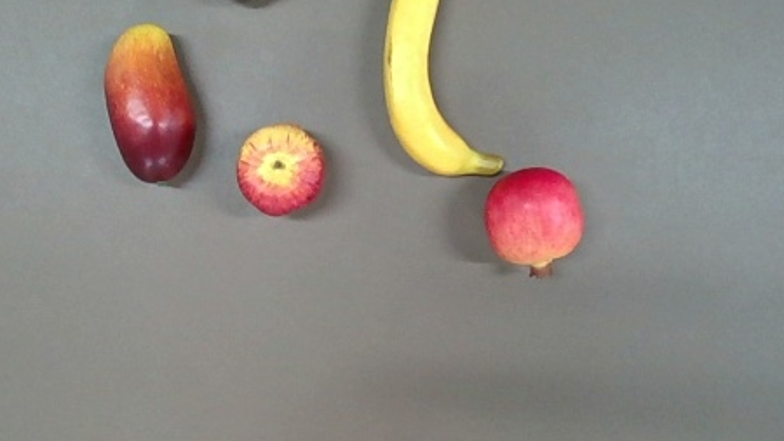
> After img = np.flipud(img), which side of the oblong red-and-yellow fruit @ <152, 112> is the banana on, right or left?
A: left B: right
B
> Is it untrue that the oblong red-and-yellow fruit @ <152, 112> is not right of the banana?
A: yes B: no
B
